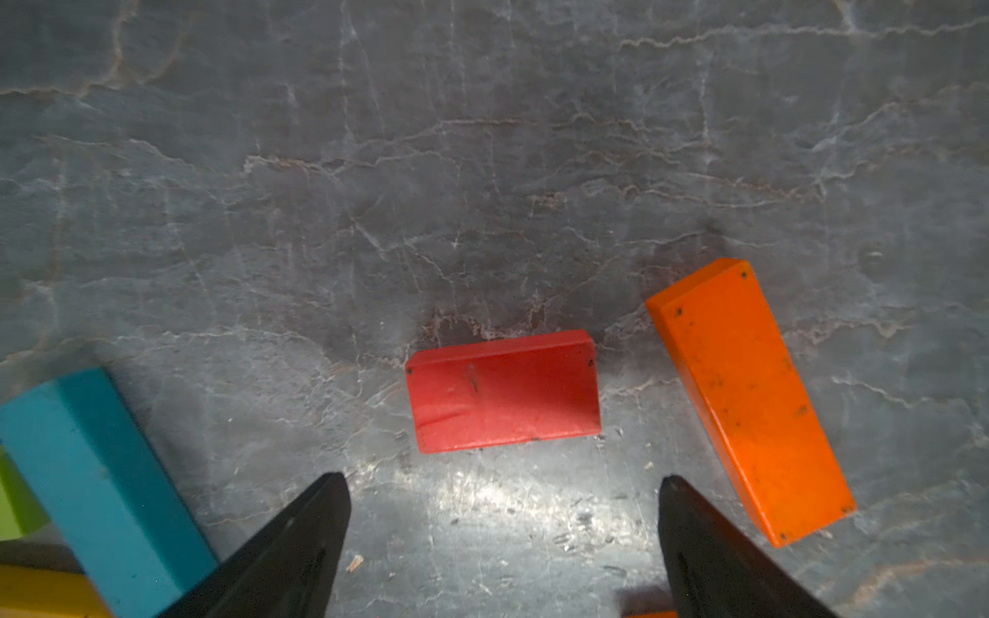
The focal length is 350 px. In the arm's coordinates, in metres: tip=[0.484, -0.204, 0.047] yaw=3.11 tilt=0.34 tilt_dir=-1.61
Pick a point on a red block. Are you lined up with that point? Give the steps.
Red block: at (502, 391)
Where the gripper would land: (498, 455)
Gap right in the image ≈ 0.001 m
Gap up in the image ≈ 0.021 m
Image right, in the arm's axes = (cos(yaw), sin(yaw)) = (cos(3.11), sin(3.11)) = (-1.000, 0.032)
Image up, in the arm's axes = (-sin(yaw), cos(yaw)) = (-0.032, -1.000)
Move = gap right × image right + gap up × image up = 0.001 × (-1.000, 0.032) + 0.021 × (-0.032, -1.000) = (-0.002, -0.021) m
New position = tip + move = (0.484, -0.204) + (-0.002, -0.021) = (0.482, -0.225) m
Length of the move = √((-0.002)² + (-0.021)²) = 0.021 m
Lined up (within 0.02 m)? 0.021 ≥ 0.02, so no
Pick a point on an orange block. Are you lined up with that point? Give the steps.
Orange block: at (748, 402)
Where the gripper would land: (498, 455)
Gap right in the image ≈ 0.078 m
Gap up in the image ≈ 0.018 m
Image right, in the arm's axes = (cos(yaw), sin(yaw)) = (cos(3.11), sin(3.11)) = (-1.000, 0.032)
Image up, in the arm's axes = (-sin(yaw), cos(yaw)) = (-0.032, -1.000)
Move = gap right × image right + gap up × image up = 0.078 × (-1.000, 0.032) + 0.018 × (-0.032, -1.000) = (-0.079, -0.016) m
New position = tip + move = (0.484, -0.204) + (-0.079, -0.016) = (0.405, -0.220) m
Length of the move = √((-0.079)² + (-0.016)²) = 0.081 m
Lined up (within 0.02 m)? 0.081 ≥ 0.02, so no
